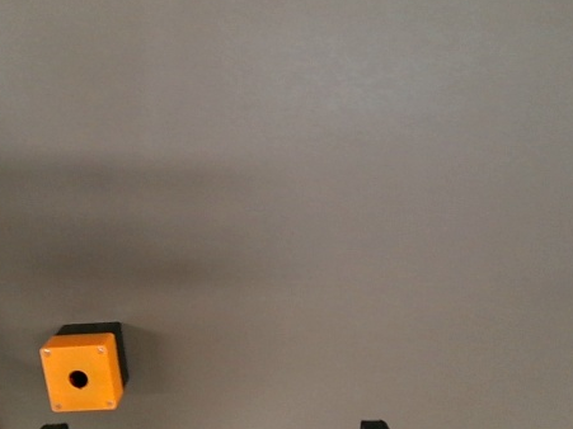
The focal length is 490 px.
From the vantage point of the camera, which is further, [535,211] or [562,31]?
[535,211]

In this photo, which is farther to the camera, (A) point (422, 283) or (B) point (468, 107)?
(A) point (422, 283)

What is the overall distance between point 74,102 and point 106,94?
0.115 ft

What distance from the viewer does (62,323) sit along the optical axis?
55.5cm

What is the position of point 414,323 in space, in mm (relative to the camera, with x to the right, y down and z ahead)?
(149, 127, 579)

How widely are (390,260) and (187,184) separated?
24.2 cm

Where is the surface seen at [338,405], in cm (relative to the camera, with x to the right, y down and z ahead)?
(6.4, 23.6, 59.7)

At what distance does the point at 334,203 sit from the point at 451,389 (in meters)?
0.28

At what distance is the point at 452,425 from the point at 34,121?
606mm

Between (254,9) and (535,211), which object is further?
(535,211)

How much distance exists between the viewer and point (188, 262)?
549 mm

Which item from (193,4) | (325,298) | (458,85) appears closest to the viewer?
(193,4)

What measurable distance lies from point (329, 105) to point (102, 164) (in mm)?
249

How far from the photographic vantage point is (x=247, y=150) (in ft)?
1.73

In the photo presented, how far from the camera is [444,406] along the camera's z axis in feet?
1.98

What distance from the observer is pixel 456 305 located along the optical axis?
577mm

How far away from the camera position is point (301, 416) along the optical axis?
597 mm

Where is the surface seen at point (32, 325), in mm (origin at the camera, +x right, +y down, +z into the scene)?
(-302, 132, 553)

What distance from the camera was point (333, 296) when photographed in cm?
56.6

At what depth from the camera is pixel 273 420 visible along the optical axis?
0.60 meters

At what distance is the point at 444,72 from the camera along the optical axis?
523 millimetres

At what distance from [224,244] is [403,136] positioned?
8.81 inches

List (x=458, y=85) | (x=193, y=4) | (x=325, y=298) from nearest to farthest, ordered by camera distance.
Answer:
(x=193, y=4) → (x=458, y=85) → (x=325, y=298)
